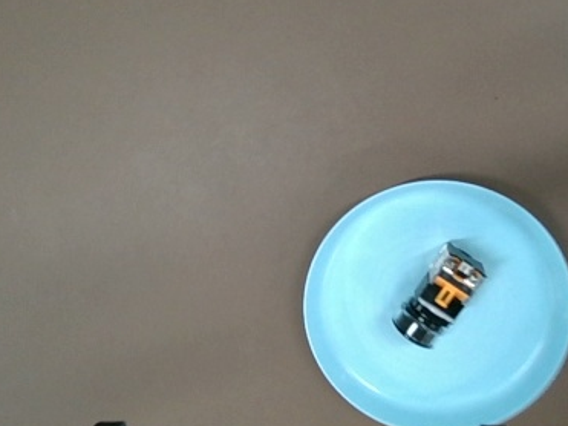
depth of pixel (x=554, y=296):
15.3 in
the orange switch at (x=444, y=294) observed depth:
14.9 in
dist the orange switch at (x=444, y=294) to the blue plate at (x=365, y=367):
3.6 in
